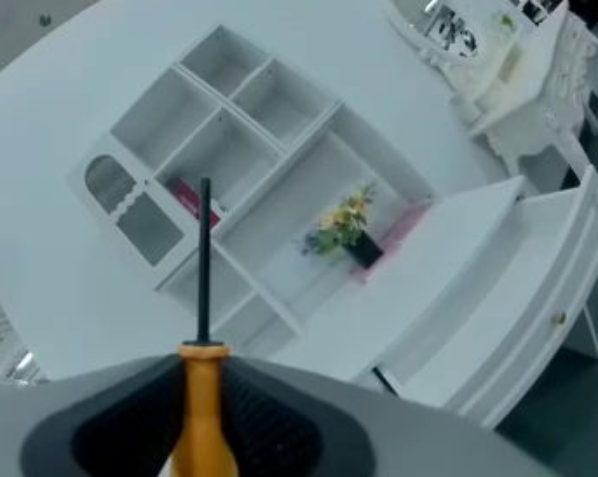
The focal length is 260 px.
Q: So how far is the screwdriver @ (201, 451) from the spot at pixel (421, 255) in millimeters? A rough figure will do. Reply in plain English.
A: I'd say 825 mm.
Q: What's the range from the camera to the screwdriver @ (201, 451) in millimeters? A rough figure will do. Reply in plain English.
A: Approximately 93 mm.
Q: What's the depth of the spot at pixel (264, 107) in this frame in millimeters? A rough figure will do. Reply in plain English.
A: 1160 mm, roughly.
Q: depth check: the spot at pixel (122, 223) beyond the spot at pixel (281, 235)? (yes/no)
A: no
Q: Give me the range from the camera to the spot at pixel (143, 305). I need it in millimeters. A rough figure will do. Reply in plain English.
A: Estimated at 1093 mm.
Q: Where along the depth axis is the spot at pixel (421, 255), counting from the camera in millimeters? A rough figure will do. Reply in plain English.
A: 811 mm from the camera.
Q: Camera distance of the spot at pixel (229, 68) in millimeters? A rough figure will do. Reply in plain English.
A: It's 1142 mm away.
